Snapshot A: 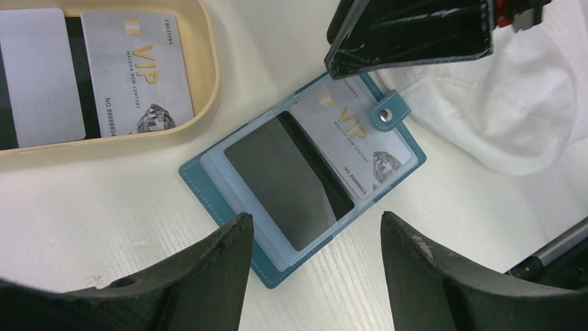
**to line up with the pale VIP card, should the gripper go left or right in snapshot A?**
Left

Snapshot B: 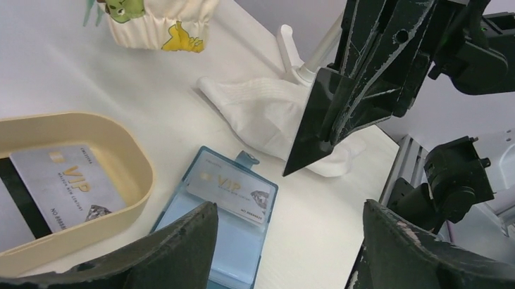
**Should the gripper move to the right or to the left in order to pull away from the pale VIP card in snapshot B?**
Right

